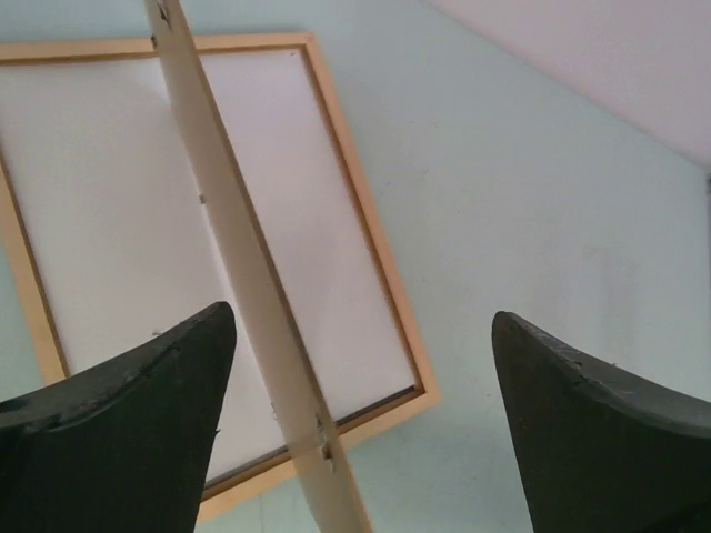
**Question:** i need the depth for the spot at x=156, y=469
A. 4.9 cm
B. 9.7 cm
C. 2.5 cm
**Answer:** B.

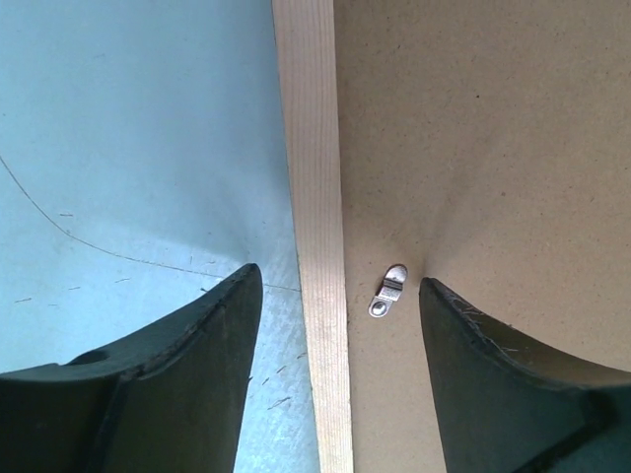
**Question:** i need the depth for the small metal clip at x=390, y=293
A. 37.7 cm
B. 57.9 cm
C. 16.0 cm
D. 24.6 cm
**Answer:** C.

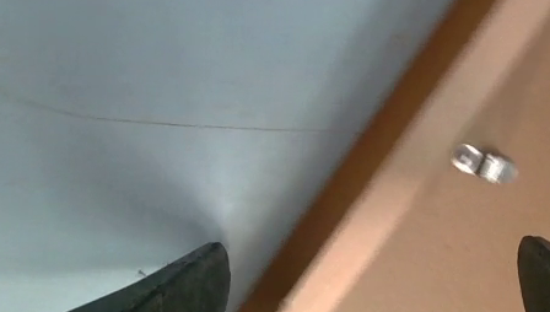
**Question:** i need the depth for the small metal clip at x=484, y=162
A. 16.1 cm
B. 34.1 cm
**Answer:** A.

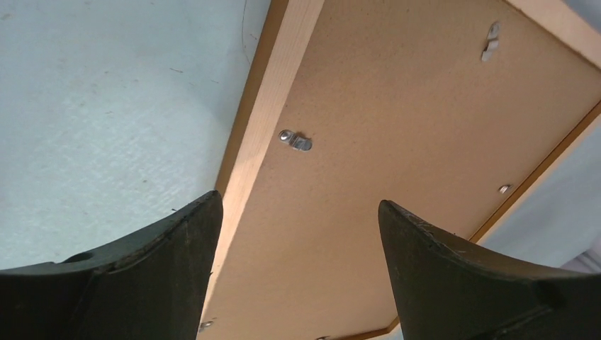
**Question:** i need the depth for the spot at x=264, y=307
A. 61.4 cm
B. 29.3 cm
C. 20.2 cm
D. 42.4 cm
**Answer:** B.

